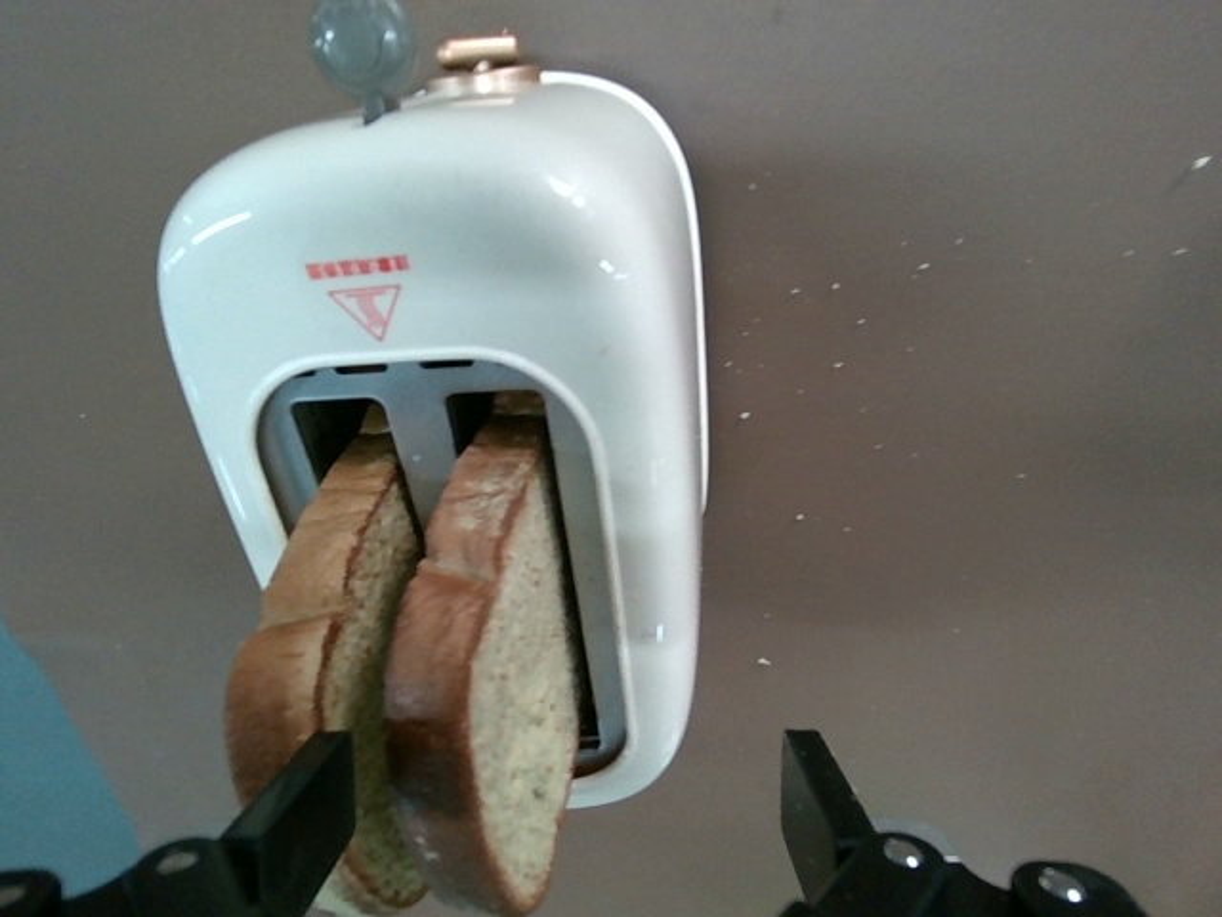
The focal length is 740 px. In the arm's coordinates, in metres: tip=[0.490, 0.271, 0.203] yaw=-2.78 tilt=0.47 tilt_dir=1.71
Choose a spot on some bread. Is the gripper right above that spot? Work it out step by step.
Bread: pixel (482, 698)
Going straight down, the gripper lands at: (597, 604)
Offset right in the image ≈ -0.018 m
Offset up in the image ≈ 0.017 m, after correcting for the viewing angle (in raw pixels, the point is below the landing spot)
Image right, in the arm's axes = (cos(yaw), sin(yaw)) = (cos(-2.78), sin(-2.78)) = (-0.935, -0.354)
Image up, in the arm's axes = (-sin(yaw), cos(yaw)) = (0.354, -0.935)
Move = offset right × image right + offset up × image up = -0.018 × (-0.935, -0.354) + 0.017 × (0.354, -0.935) = (0.023, -0.010) m
New position = tip + move = (0.490, 0.271) + (0.023, -0.010) = (0.513, 0.261) m
Length of the move = √(0.023² + (-0.010)²) = 0.025 m
Lined up (within 0.02 m)? 0.025 ≥ 0.02, so no
